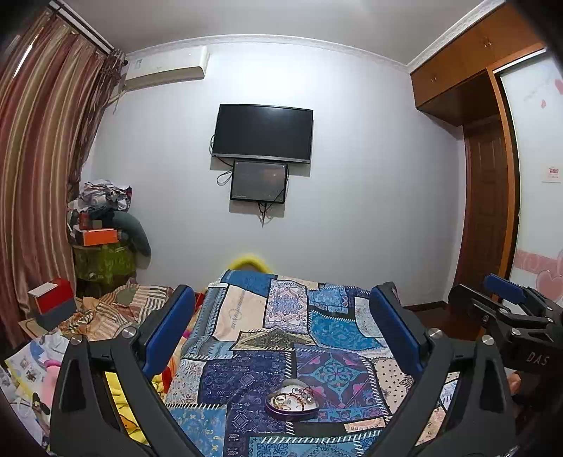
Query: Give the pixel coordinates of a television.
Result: (262, 133)
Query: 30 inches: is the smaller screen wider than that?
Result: No.
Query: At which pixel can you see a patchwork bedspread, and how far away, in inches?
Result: (274, 316), 30 inches
